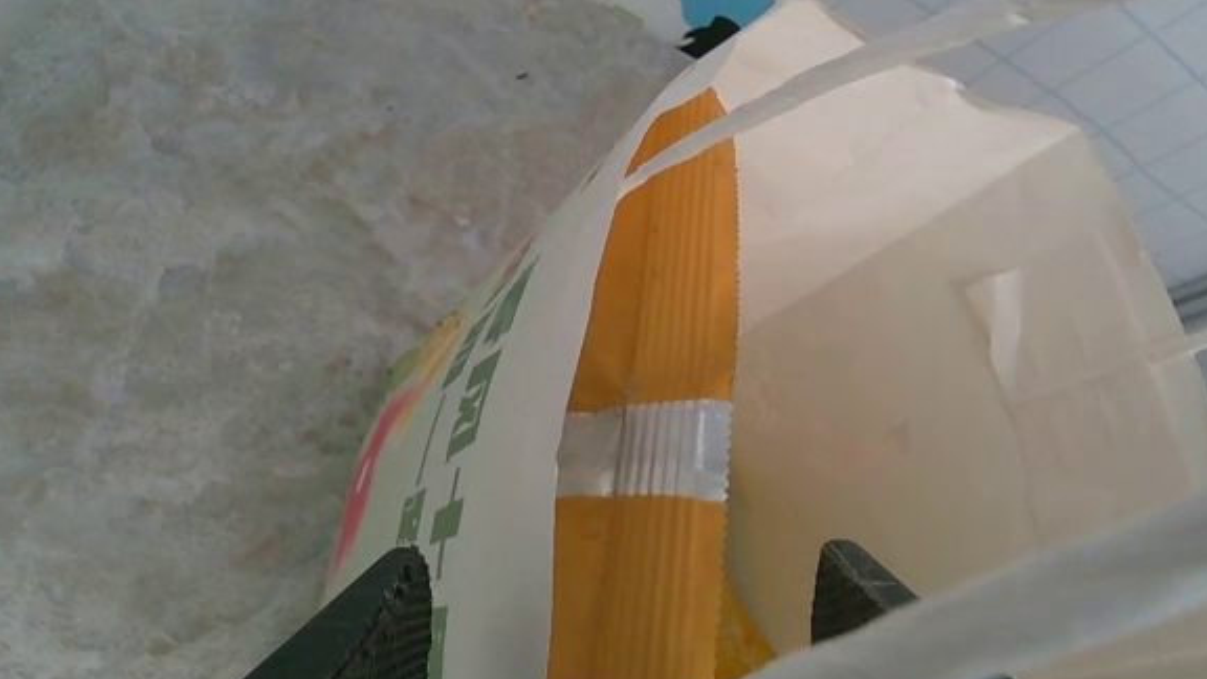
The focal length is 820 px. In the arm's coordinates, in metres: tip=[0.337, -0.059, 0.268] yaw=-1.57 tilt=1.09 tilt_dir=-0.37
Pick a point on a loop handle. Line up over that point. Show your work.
Loop handle: at (950, 638)
Where the gripper would land: (552, 604)
Error right in the picture ≈ 0.007 m
Error up in the picture ≈ -0.009 m
Picture right, in the arm's axes = (cos(yaw), sin(yaw)) = (cos(-1.57), sin(-1.57)) = (0.001, -1.000)
Picture up, in the arm's axes = (-sin(yaw), cos(yaw)) = (1.000, 0.001)
Move = error right × picture right + error up × picture up = 0.007 × (0.001, -1.000) + (-0.009) × (1.000, 0.001) = (-0.009, -0.007) m
Goal = tip + move = (0.337, -0.059) + (-0.009, -0.007) = (0.328, -0.066) m
Distance to move = √((-0.009)² + (-0.007)²) = 0.011 m
Lined up before the move (within 0.02 m)? 0.011 < 0.02, so yes
